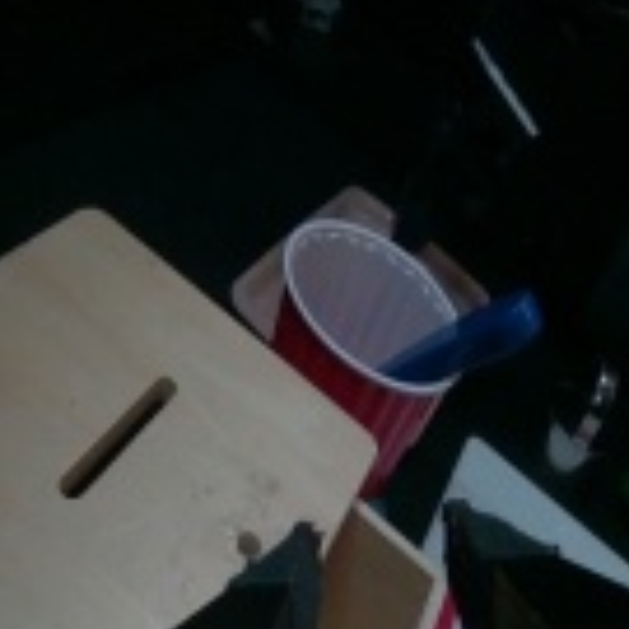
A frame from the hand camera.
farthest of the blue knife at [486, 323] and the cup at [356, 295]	cup
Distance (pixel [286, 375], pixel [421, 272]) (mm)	124
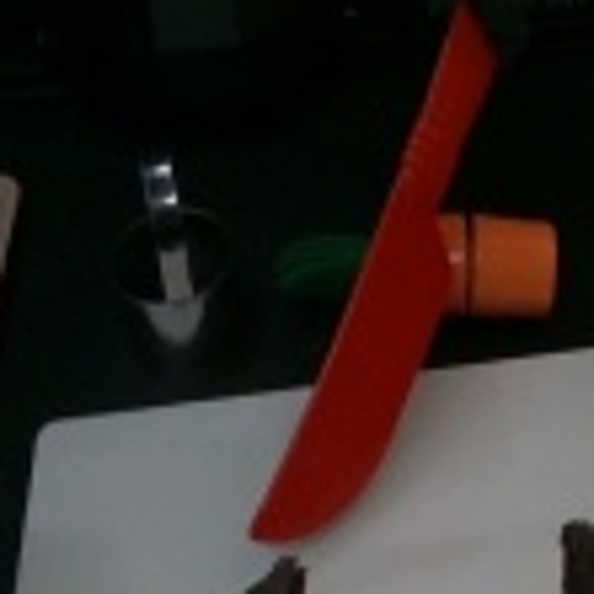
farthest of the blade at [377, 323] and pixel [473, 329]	pixel [473, 329]
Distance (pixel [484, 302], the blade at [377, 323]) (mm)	79
